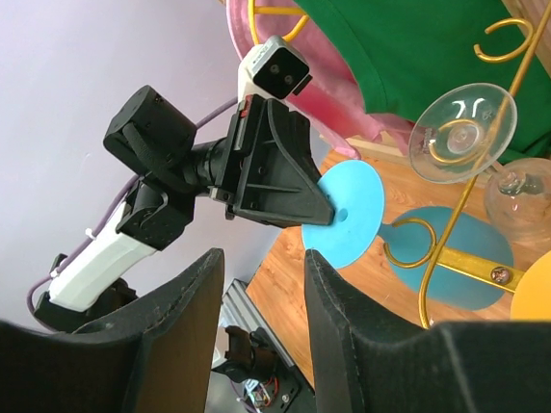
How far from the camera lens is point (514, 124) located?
0.211 metres

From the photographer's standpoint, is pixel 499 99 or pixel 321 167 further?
pixel 321 167

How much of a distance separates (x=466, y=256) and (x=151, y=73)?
2.482 feet

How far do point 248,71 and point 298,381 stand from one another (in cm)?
58.9

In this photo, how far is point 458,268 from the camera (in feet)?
0.691

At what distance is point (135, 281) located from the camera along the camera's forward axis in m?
0.930

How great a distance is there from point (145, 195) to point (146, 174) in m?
0.030

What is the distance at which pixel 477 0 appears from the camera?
0.362 m

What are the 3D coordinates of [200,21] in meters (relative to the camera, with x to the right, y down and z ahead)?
(-0.159, -0.395, 0.799)

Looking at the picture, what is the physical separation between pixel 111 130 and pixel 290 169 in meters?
0.179

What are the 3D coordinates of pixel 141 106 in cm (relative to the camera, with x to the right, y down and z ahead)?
(-11.8, -8.8, 33.0)

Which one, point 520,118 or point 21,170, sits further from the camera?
point 21,170

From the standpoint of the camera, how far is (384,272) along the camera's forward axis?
0.664 m

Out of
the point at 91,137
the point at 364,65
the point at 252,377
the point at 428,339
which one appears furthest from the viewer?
the point at 91,137

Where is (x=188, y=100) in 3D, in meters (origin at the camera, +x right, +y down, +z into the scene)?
(-0.195, -0.237, 0.841)

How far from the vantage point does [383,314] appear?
0.083 metres

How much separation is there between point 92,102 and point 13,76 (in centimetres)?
13.8

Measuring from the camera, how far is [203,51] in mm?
822

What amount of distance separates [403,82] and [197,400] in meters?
0.385

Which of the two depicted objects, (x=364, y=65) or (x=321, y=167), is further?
(x=321, y=167)

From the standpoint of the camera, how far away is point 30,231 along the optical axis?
79.3cm

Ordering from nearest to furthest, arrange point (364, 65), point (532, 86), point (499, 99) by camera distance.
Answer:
point (499, 99) → point (364, 65) → point (532, 86)

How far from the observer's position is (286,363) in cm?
74.7
